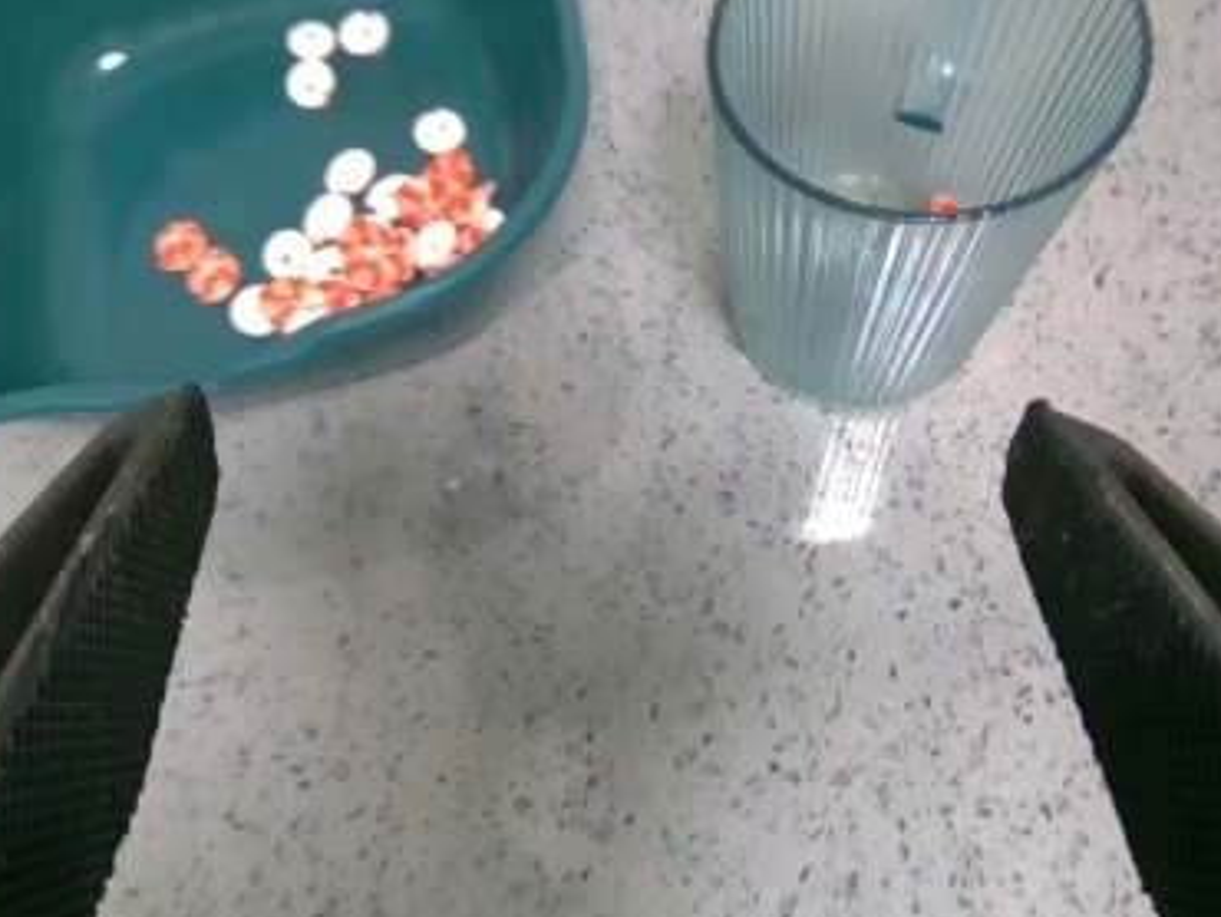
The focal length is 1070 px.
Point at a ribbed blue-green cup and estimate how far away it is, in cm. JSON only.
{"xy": [869, 278], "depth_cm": 22.4}
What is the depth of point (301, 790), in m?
0.287
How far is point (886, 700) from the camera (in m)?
0.270
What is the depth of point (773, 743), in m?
0.271
